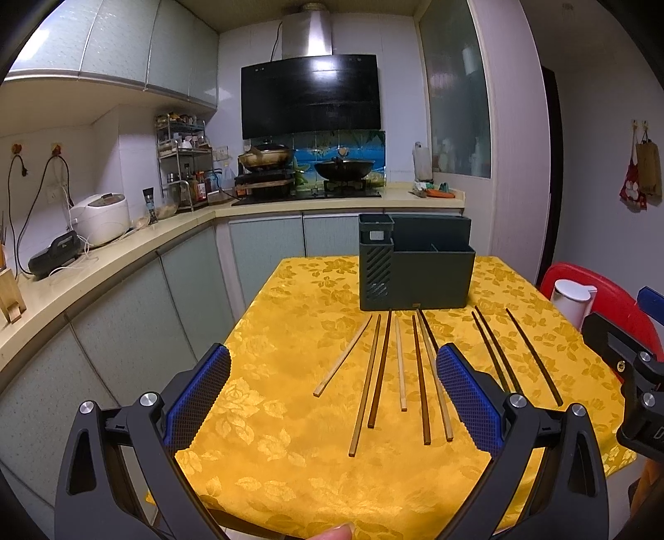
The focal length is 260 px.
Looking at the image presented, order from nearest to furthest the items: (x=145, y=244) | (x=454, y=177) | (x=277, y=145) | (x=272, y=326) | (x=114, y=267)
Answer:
(x=272, y=326) < (x=114, y=267) < (x=145, y=244) < (x=454, y=177) < (x=277, y=145)

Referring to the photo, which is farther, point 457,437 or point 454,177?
point 454,177

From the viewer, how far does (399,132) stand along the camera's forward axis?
4.628 ft

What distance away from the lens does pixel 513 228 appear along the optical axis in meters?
0.811

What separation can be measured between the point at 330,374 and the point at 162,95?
139.8 centimetres

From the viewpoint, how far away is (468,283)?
41.8 cm

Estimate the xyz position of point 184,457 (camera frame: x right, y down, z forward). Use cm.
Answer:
(-15.8, 19.5, 19.0)

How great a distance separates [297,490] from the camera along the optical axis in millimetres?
172

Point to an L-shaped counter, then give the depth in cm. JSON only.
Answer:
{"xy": [124, 253], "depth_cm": 56.3}

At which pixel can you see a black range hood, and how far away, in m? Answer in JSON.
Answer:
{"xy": [310, 96], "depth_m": 1.232}

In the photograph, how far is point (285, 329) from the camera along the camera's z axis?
41.7cm

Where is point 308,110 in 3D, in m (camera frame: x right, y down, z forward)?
(-0.130, -0.966, 1.271)

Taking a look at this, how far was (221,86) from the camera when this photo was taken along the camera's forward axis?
128.2 cm

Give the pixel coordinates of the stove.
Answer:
(306, 190)

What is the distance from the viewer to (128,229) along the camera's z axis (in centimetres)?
87.9

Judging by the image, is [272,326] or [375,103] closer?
[272,326]

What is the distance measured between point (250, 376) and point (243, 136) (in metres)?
1.481

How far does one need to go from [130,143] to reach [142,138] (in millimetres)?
103

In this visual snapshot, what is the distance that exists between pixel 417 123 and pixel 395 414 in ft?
5.482

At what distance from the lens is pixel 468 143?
3.006 ft
